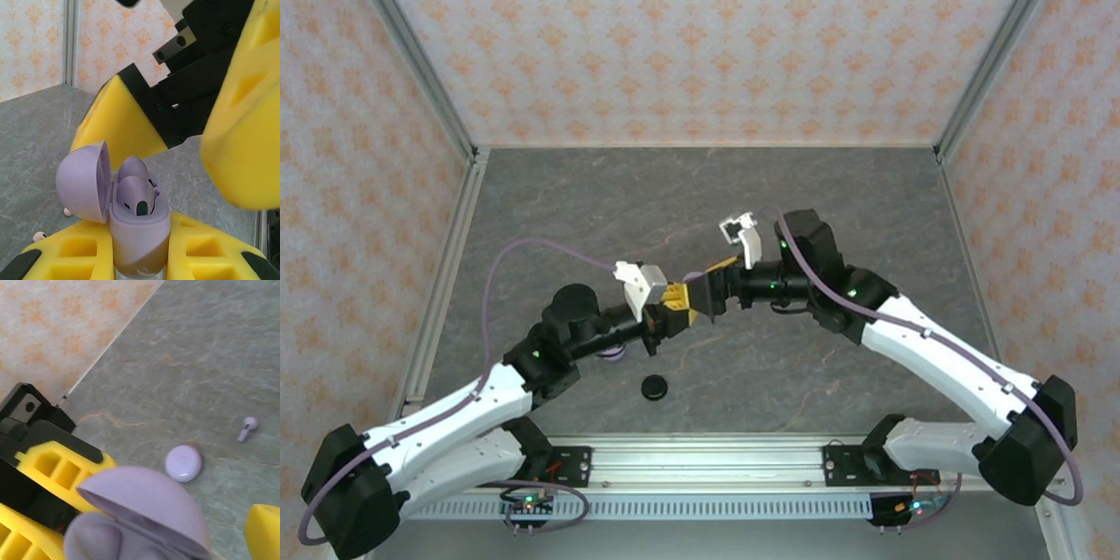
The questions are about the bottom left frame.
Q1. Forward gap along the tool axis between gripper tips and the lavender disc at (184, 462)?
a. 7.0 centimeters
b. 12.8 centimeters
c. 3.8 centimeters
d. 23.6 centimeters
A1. d. 23.6 centimeters

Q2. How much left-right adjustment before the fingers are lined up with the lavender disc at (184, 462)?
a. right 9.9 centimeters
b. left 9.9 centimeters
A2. a. right 9.9 centimeters

